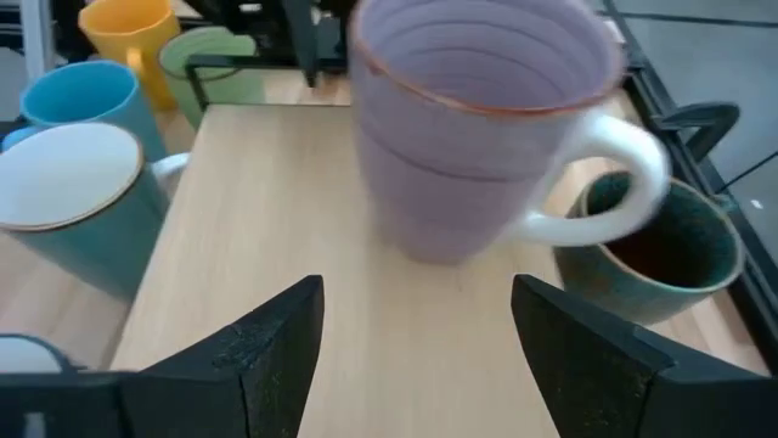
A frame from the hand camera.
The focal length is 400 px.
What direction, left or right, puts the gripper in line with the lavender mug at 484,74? right
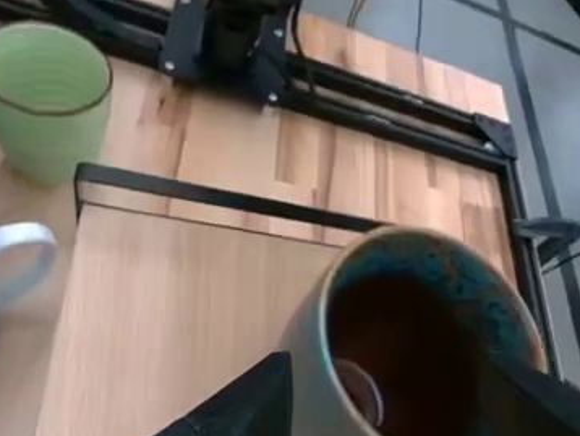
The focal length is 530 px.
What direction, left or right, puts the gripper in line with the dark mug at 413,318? right
